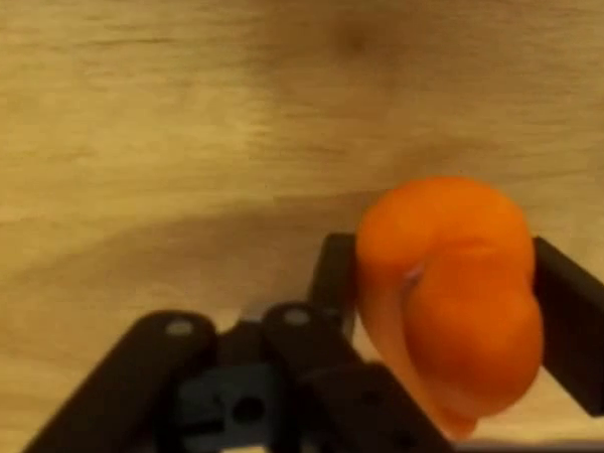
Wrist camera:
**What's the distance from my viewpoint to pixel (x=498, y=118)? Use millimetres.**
186 millimetres

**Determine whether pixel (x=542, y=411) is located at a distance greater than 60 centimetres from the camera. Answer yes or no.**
No

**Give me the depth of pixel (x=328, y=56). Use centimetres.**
17.8 centimetres

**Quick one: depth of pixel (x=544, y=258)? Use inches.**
6.0 inches

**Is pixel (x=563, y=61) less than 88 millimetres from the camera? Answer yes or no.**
No

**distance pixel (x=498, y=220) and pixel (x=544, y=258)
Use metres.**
0.012 metres

